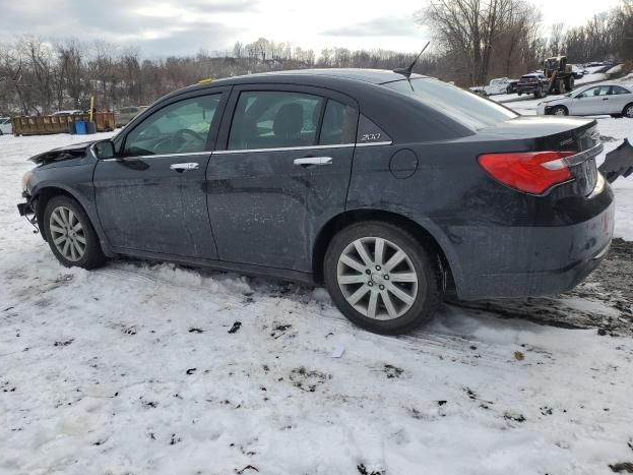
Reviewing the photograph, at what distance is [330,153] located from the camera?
3.18 metres

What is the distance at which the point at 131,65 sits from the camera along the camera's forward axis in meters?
75.9

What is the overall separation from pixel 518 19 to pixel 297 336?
69.9 metres

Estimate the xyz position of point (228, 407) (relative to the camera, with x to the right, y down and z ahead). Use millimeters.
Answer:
(-469, 901, 2624)

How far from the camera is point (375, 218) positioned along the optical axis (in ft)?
10.3

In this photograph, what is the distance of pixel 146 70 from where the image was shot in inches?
3049

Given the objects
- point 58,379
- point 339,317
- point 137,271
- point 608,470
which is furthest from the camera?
point 137,271

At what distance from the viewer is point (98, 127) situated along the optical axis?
3090 cm

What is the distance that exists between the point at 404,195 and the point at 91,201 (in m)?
2.93

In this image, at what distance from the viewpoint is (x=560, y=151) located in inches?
107

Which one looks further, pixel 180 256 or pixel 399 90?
pixel 180 256

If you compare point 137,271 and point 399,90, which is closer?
point 399,90

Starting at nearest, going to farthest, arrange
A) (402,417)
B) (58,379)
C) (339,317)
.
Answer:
(402,417), (58,379), (339,317)

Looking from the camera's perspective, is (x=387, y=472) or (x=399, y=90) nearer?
(x=387, y=472)

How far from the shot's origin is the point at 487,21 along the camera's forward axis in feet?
187

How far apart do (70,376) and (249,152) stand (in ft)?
6.04

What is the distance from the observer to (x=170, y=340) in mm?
3359

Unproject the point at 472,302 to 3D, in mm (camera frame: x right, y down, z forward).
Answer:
(1155, 480, 3648)

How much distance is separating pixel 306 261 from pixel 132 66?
82152mm

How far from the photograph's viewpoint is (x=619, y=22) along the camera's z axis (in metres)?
66.3

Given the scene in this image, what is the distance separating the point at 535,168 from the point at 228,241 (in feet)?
7.15

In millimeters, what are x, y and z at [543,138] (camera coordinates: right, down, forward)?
(1237, -538, 2698)

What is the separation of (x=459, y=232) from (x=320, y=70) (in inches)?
65.6
